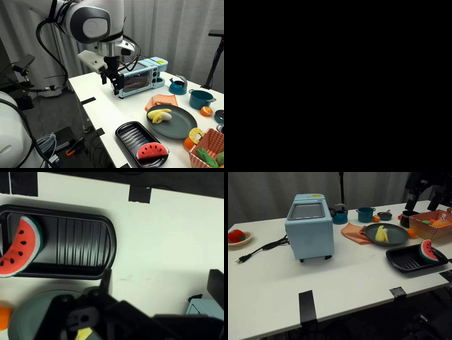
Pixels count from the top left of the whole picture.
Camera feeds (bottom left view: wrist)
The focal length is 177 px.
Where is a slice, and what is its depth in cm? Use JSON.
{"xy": [21, 249], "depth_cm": 34.5}
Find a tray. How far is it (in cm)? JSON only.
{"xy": [80, 241], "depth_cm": 40.5}
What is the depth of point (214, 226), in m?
0.45
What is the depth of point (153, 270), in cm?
46.6
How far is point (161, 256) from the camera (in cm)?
45.5
